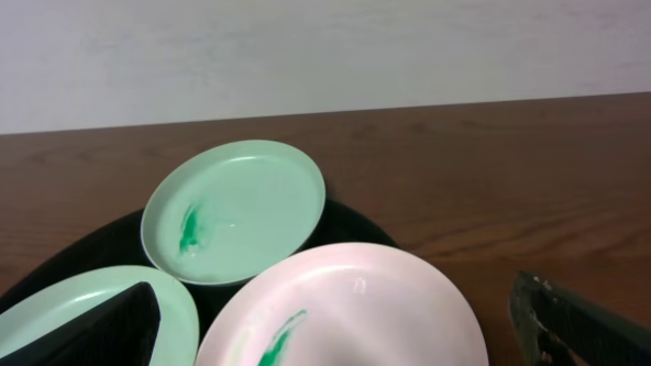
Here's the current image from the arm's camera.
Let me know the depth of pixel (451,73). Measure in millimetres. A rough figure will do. 558 mm
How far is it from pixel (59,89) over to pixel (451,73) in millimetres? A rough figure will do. 657 mm
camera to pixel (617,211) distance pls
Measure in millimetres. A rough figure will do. 350 mm
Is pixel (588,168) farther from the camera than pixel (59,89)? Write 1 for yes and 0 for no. 0
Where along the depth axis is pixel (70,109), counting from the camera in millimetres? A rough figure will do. 622 mm
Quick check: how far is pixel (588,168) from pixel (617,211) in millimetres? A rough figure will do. 79 mm
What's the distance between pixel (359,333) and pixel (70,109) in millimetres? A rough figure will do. 646 mm
